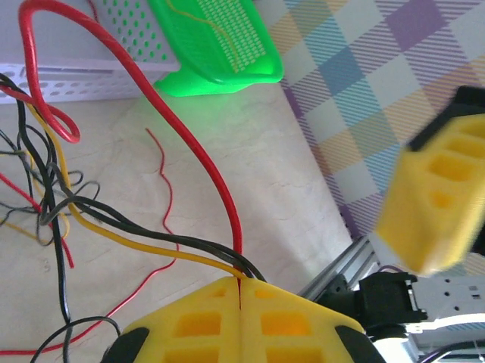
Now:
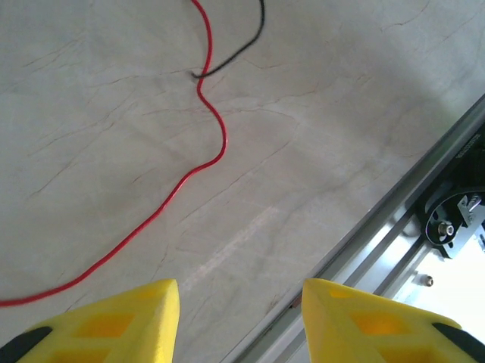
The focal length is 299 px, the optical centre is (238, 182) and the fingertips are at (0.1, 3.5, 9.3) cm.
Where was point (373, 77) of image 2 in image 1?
[268, 243]
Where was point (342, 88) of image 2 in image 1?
[252, 245]
